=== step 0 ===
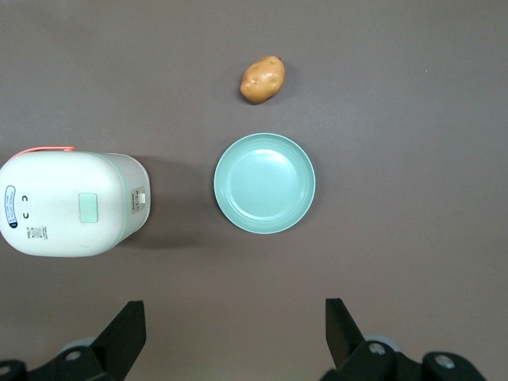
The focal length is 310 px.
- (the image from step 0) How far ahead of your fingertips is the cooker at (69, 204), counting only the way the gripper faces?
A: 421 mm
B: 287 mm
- B
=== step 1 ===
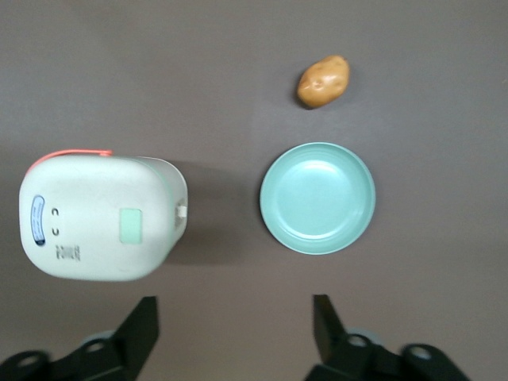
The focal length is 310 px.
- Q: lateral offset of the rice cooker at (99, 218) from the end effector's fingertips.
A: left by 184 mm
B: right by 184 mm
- A
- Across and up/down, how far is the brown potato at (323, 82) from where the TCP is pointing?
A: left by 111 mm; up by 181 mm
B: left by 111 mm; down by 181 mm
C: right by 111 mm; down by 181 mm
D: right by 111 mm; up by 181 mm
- D
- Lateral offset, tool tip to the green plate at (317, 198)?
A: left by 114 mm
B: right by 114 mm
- B
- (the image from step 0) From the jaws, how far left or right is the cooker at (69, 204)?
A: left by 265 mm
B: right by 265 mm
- A
